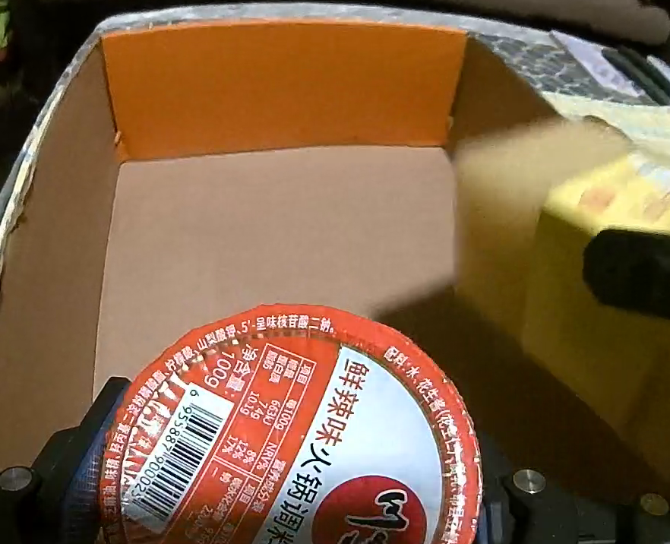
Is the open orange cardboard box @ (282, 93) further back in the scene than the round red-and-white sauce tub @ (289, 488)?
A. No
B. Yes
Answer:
B.
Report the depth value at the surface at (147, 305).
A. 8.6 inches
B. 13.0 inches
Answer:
A.
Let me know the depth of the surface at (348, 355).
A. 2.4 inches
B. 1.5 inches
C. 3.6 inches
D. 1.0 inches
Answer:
C.
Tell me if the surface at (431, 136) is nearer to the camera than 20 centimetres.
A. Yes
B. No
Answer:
B.
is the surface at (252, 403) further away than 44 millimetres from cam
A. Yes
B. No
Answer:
A.
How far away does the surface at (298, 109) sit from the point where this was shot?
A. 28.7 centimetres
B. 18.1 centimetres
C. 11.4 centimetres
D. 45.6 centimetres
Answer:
A.
